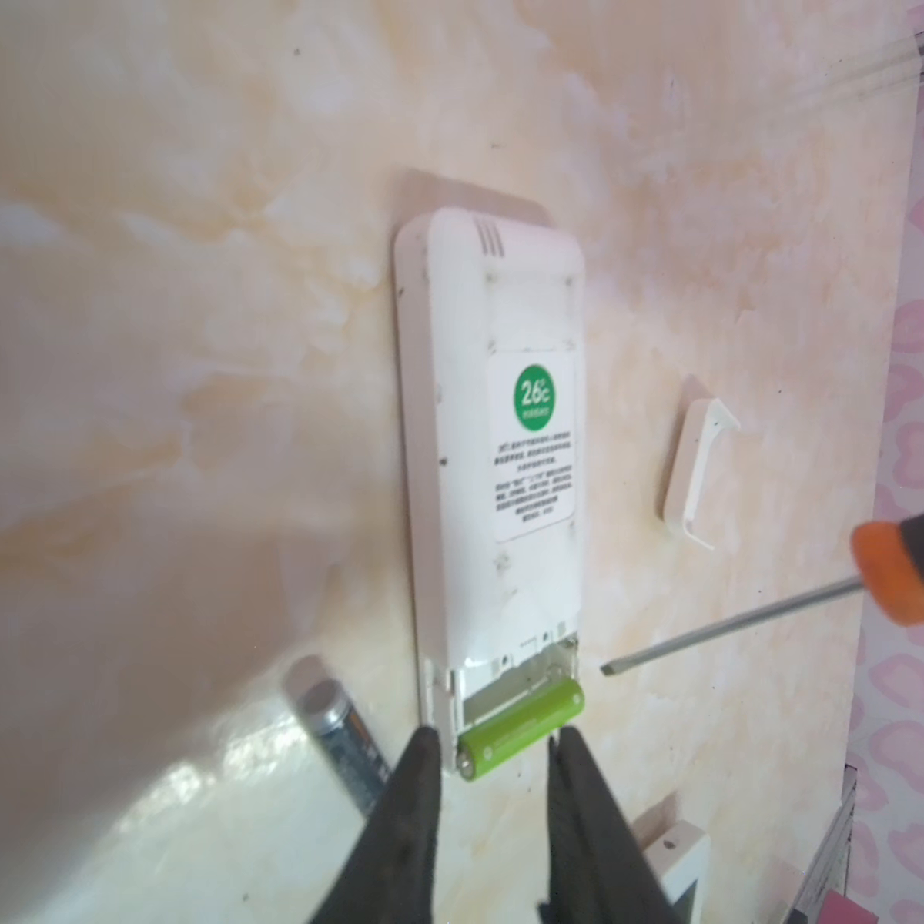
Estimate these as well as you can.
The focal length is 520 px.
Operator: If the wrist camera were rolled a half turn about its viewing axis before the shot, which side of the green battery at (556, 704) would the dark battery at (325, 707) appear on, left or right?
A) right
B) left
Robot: A)
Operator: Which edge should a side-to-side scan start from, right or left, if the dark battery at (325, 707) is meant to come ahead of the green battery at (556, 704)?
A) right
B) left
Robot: B)
